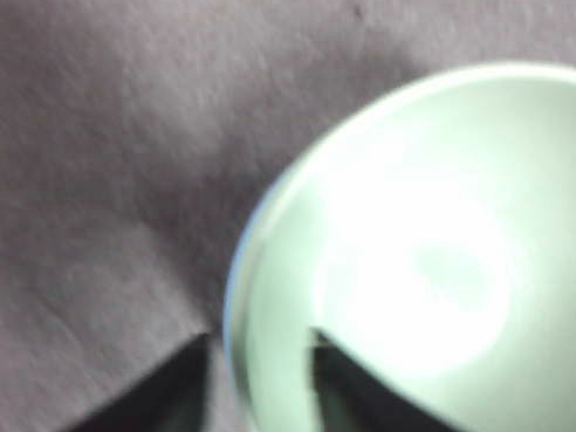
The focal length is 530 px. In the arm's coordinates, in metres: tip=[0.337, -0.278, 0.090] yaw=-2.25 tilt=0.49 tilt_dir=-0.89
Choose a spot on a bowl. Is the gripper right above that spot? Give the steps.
Bowl: at (440, 273)
Where the gripper would land: (254, 340)
Offset right in the image ~ 0.078 m
Offset up in the image ~ 0.022 m
Image right, in the arm's axes = (cos(yaw), sin(yaw)) = (cos(-2.25), sin(-2.25)) = (-0.628, -0.778)
Image up, in the arm's axes = (-sin(yaw), cos(yaw)) = (0.778, -0.628)
Move = offset right * image right + offset up * image up = 0.078 * (-0.628, -0.778) + 0.022 * (0.778, -0.628) = (-0.032, -0.074) m
Goal = tip + move = (0.337, -0.278) + (-0.032, -0.074) = (0.305, -0.352) m
Length of the move = sqrt((-0.032)**2 + (-0.074)**2) = 0.081 m
Lined up (within 0.02 m)? 0.081 >= 0.02, so no
